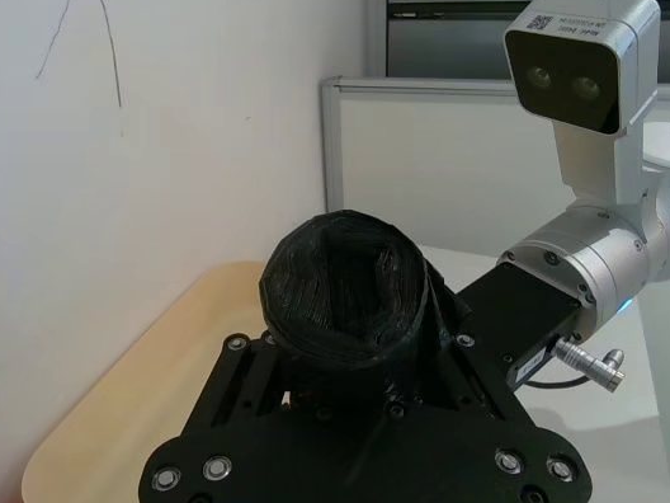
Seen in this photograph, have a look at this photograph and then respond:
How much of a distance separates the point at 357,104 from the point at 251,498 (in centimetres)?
78.2

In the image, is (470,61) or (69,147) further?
(470,61)

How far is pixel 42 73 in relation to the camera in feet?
1.19

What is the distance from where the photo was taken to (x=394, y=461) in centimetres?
12.7

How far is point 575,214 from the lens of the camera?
242 millimetres

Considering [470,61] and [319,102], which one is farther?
[470,61]

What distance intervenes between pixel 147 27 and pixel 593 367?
446 mm

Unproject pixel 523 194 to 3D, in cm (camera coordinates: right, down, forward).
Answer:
(31.0, -9.3, 82.2)

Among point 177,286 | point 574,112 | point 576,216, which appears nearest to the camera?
point 574,112

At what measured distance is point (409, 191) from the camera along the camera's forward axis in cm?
87.3

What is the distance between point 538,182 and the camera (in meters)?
0.81

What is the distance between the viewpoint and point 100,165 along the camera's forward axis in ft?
1.42

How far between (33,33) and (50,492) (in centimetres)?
36.9

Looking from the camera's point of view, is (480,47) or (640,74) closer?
(640,74)

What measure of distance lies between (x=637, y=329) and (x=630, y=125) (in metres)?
0.66

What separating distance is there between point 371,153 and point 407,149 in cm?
6.4

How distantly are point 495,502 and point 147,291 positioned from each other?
477mm

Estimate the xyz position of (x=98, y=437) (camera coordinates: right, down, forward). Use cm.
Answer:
(-22.6, 17.8, 47.2)

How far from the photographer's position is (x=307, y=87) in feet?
2.60

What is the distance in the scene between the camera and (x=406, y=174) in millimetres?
862

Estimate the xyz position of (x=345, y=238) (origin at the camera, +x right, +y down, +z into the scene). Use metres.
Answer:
(0.003, -0.004, 0.150)

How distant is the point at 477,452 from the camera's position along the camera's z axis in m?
0.13

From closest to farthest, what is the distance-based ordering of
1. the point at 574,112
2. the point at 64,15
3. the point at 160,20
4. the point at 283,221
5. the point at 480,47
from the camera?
the point at 574,112, the point at 64,15, the point at 160,20, the point at 283,221, the point at 480,47
